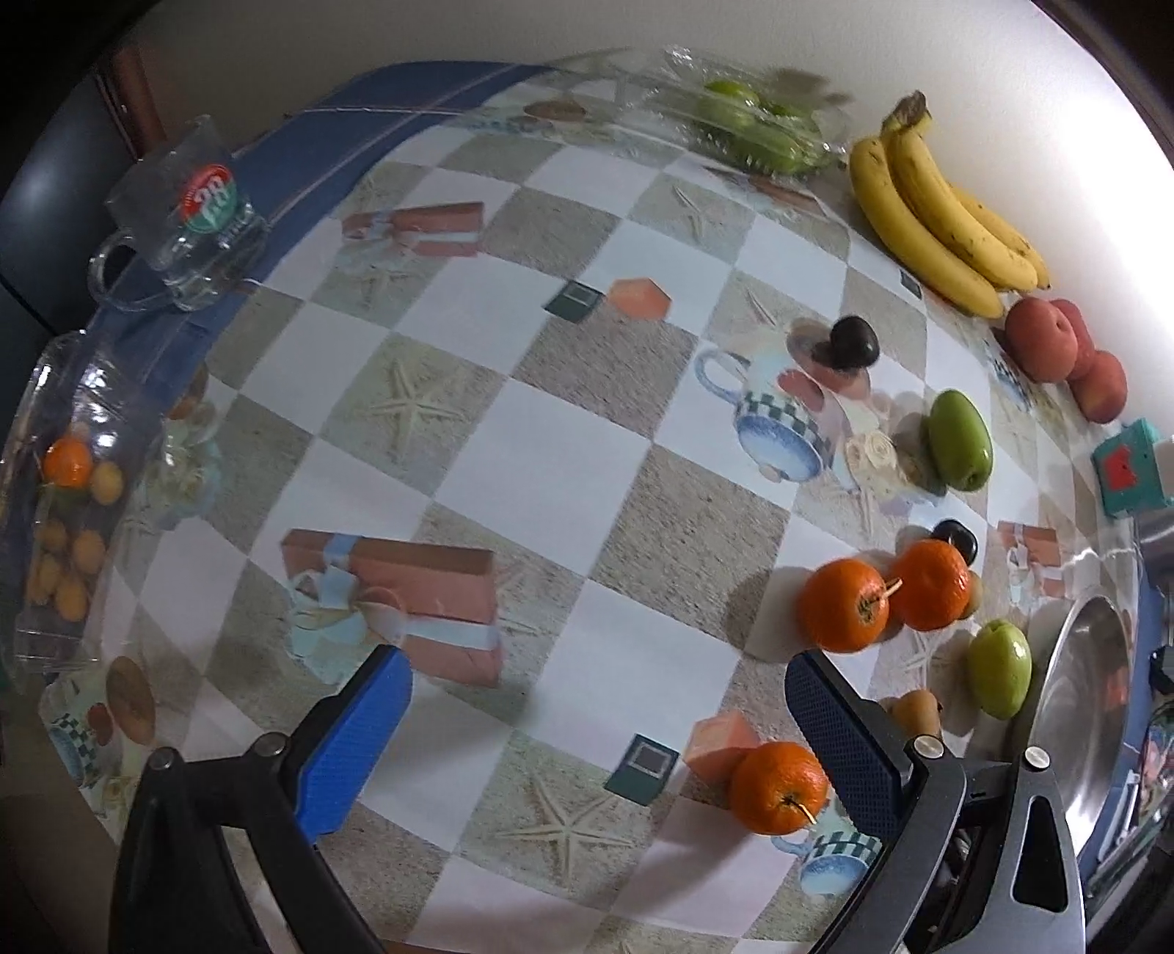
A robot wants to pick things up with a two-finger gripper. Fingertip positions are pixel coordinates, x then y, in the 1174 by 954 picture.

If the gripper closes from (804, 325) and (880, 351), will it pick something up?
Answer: Yes

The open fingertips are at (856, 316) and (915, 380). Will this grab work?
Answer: No

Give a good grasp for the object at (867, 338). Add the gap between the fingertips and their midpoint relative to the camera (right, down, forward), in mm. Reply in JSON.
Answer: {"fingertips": [[814, 317], [880, 385]], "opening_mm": 51, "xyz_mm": [134, -88, 200]}

